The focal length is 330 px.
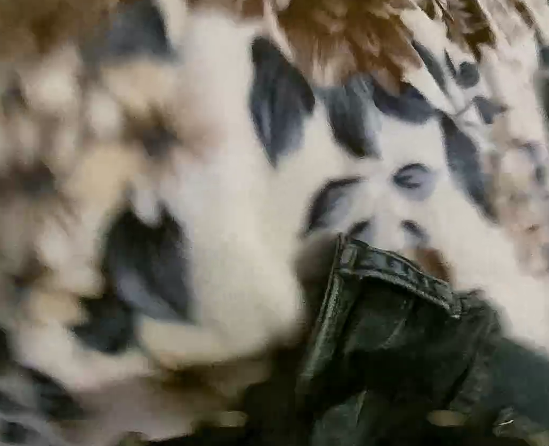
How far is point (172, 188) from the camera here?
0.10 metres

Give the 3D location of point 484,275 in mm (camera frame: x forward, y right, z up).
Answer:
(149, 113, -26)

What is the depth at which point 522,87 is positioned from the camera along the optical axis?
20.5cm

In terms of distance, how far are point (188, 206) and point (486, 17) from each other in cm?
29.6

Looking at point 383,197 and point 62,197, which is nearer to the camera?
point 62,197

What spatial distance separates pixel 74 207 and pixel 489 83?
0.828 feet

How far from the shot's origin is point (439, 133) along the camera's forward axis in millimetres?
150

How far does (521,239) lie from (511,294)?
0.127 feet

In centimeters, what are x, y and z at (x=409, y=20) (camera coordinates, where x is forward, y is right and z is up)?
(16.1, 7.4, 12.9)

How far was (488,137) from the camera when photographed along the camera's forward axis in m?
0.17

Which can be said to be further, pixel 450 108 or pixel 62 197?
pixel 450 108

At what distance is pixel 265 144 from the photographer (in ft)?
0.39

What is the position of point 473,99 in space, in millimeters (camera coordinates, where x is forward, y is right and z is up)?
(171, 122, 85)

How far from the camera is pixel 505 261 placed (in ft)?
0.51

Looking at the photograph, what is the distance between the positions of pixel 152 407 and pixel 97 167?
0.275 feet

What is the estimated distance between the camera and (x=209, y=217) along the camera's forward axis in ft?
0.35

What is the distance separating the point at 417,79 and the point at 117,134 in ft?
0.48

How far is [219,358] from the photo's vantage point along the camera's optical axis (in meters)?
0.11

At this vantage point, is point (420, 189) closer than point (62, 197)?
No

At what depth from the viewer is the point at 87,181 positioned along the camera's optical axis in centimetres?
9.5

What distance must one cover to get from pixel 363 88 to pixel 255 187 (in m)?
0.07
